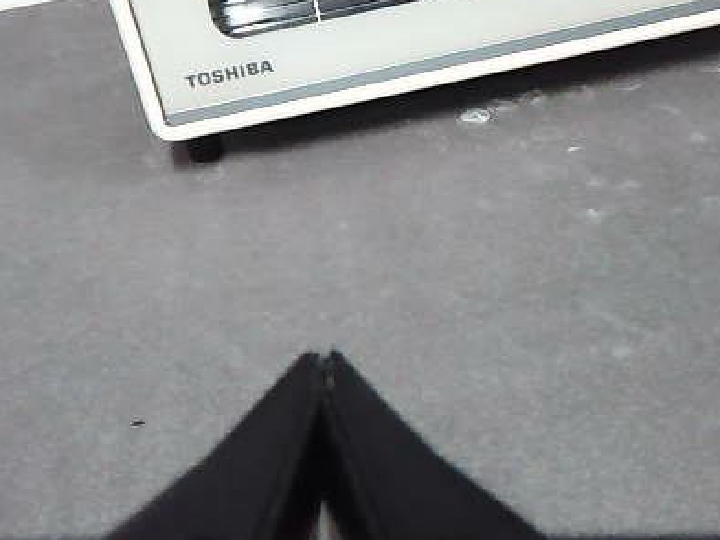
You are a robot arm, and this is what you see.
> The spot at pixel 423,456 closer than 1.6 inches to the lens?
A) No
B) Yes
A) No
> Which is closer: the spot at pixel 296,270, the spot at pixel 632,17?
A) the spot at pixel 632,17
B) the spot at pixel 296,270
B) the spot at pixel 296,270
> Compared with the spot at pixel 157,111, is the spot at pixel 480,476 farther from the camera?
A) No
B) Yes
A) No
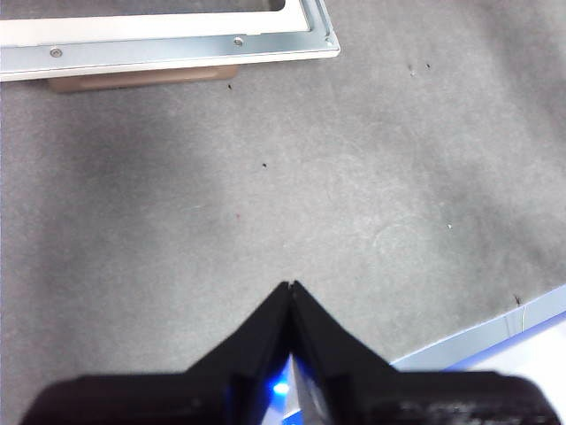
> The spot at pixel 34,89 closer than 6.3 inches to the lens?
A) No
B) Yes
A) No
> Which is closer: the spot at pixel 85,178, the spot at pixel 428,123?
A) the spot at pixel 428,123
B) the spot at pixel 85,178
B) the spot at pixel 85,178
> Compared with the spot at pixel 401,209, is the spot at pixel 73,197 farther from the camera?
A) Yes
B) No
B) No
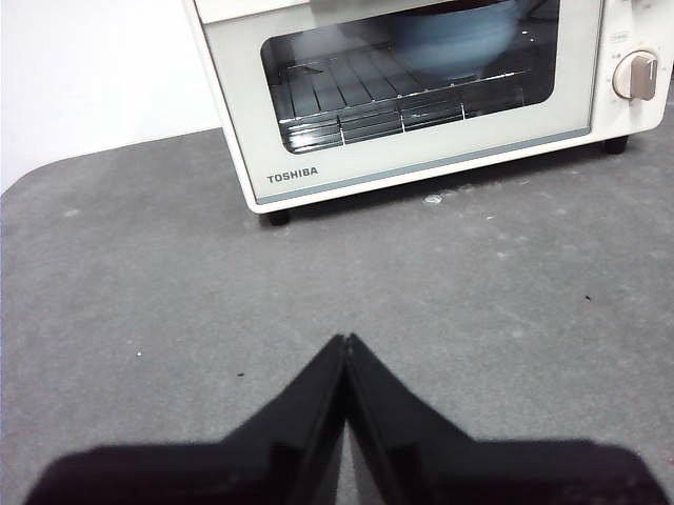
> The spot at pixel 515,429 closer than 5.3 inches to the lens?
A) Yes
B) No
B) No
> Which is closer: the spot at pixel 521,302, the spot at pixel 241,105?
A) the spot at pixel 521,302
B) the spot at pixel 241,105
A) the spot at pixel 521,302
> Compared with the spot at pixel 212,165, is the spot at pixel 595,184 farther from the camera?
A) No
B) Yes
A) No
